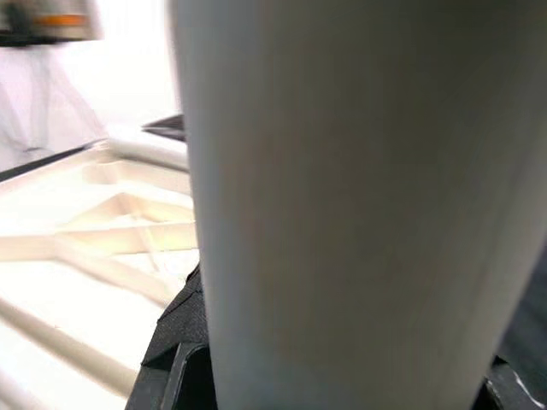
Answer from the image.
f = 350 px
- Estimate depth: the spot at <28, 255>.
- 24.1 cm
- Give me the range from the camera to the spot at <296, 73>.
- 3.7 cm
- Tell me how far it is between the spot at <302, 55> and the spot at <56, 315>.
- 21.0 cm
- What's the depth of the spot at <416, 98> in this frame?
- 3.6 cm
